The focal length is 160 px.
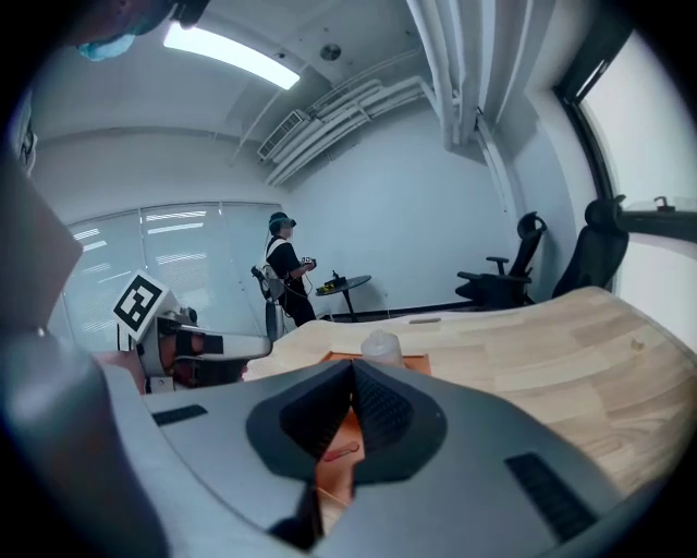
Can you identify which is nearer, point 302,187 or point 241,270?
point 241,270

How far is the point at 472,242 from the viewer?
1.632 m

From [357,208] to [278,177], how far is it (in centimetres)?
149.4

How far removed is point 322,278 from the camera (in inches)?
112.94

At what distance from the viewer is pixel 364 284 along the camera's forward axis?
2.524 m

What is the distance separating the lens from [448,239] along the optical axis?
176.9 centimetres

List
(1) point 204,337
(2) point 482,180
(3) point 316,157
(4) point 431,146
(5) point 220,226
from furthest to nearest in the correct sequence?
(3) point 316,157
(5) point 220,226
(4) point 431,146
(2) point 482,180
(1) point 204,337

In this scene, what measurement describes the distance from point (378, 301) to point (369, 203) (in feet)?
4.714

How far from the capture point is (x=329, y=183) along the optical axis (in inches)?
93.67

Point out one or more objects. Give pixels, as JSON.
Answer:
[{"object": "glass wall", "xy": [185, 245]}]

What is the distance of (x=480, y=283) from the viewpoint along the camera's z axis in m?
1.131

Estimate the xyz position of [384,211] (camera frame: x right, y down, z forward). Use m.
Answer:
(0.450, -0.889, 2.084)

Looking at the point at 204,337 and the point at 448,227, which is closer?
the point at 204,337

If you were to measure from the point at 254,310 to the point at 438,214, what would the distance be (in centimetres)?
272.0

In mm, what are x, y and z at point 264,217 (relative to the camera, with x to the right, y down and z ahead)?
(-1426, -1002, 2425)

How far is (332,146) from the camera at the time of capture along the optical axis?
2.209 metres

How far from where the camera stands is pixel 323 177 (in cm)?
240.6

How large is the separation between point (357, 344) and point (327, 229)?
231.2 cm
